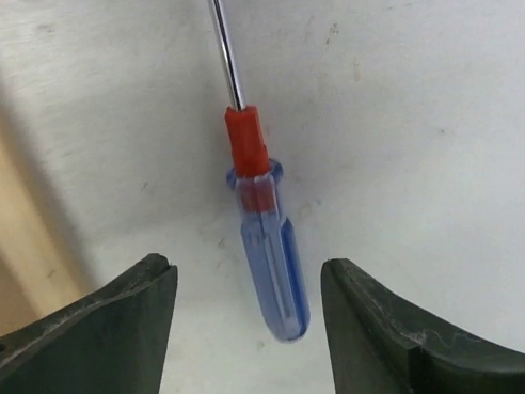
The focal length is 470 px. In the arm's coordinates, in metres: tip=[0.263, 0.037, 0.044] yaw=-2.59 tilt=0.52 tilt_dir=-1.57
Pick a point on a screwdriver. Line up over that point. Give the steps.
Screwdriver: at (257, 173)
Where the gripper would land: (221, 214)
Offset right in the picture ≈ 0.011 m
Offset up in the picture ≈ 0.020 m
Picture right, in the arm's axes = (cos(yaw), sin(yaw)) = (cos(-2.59), sin(-2.59)) = (-0.852, -0.524)
Picture up, in the arm's axes = (-sin(yaw), cos(yaw)) = (0.524, -0.852)
Move = offset right × picture right + offset up × picture up = 0.011 × (-0.852, -0.524) + 0.020 × (0.524, -0.852) = (0.001, -0.023) m
New position = tip + move = (0.263, 0.037) + (0.001, -0.023) = (0.264, 0.014) m
Length of the move = √(0.001² + (-0.023)²) = 0.023 m
Lined up before moving (within 0.02 m)? 0.023 ≥ 0.02, so no
